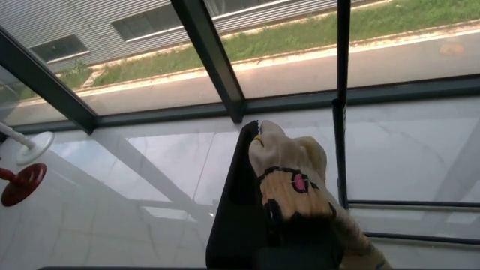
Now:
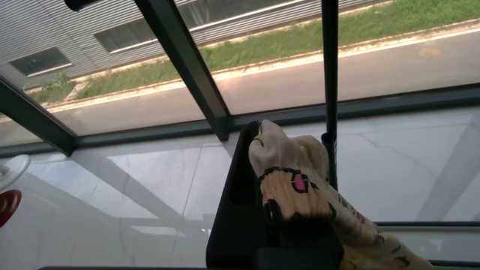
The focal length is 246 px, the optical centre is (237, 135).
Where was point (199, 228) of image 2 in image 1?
[207, 213]
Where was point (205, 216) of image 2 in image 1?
[214, 201]
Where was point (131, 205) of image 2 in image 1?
[144, 189]
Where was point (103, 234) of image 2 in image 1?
[117, 215]
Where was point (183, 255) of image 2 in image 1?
[191, 239]
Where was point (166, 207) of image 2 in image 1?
[177, 193]
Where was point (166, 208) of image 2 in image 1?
[177, 194]
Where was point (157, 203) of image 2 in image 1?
[168, 189]
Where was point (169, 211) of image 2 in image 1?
[179, 197]
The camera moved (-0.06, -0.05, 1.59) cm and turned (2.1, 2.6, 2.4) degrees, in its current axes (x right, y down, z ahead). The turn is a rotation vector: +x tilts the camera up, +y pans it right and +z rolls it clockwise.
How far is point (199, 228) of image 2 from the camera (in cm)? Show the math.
Same point in image 1: (207, 213)
Lens distortion: small
Without the rotation = (207, 213) rotated by (-2.1, -2.6, -2.4) degrees = (199, 225)
Parallax in y = 225 - 228 = -3 px, too small to triangulate
Depth by eye: about 96.1 cm
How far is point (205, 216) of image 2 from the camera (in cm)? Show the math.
Same point in image 1: (214, 201)
Lens distortion: small
Without the rotation = (214, 201) rotated by (-2.1, -2.6, -2.4) degrees = (205, 212)
Parallax in y = 212 - 216 = -4 px, too small to triangulate
Depth by eye: about 98.2 cm
